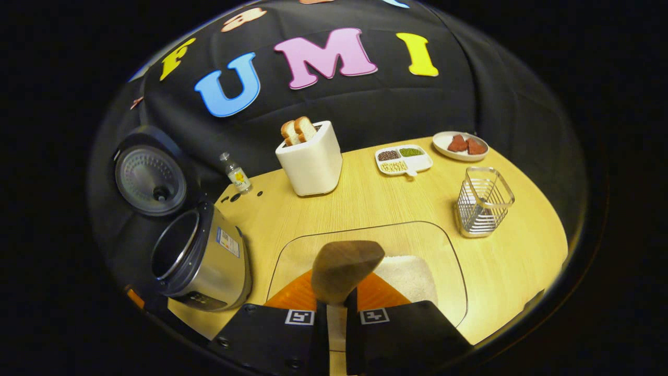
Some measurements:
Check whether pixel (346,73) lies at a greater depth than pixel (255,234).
Yes
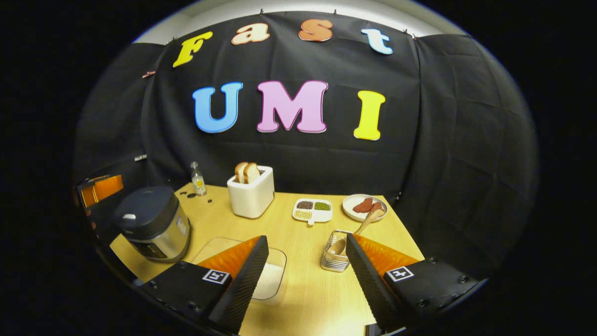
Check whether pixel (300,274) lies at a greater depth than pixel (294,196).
No
